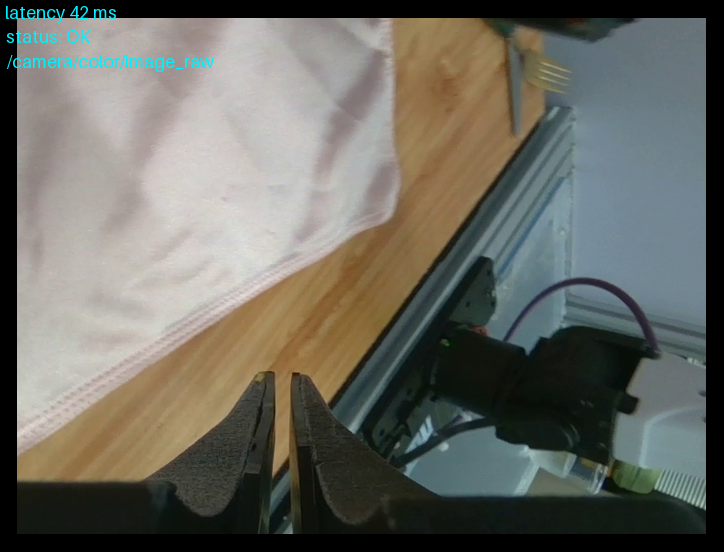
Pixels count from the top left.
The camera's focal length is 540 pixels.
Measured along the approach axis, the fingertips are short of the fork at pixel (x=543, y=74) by 36.9 centimeters.
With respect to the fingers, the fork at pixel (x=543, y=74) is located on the right.
